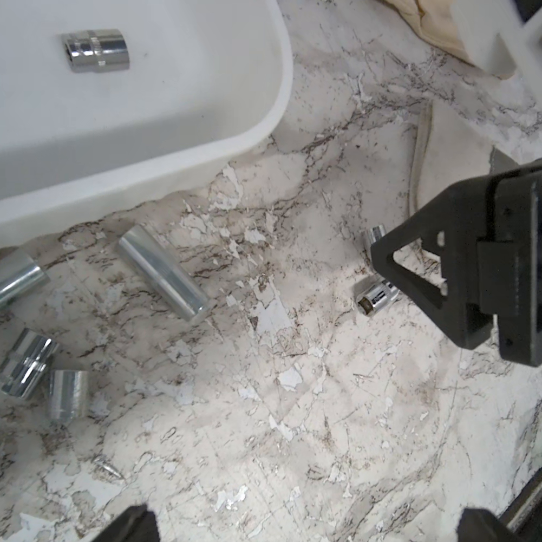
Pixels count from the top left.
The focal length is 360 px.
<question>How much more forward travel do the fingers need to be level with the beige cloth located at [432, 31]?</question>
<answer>32.2 cm in the pointing direction.</answer>
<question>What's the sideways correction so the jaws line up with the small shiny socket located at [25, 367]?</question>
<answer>About 11.3 cm left.</answer>
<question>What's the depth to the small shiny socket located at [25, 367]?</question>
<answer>Its depth is about 14.6 cm.</answer>
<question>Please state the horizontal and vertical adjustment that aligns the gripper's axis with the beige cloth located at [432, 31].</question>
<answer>Adjust 11.0 cm right and 15.3 cm up.</answer>
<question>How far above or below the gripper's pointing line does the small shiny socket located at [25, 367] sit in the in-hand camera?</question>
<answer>Just 0.5 cm up.</answer>
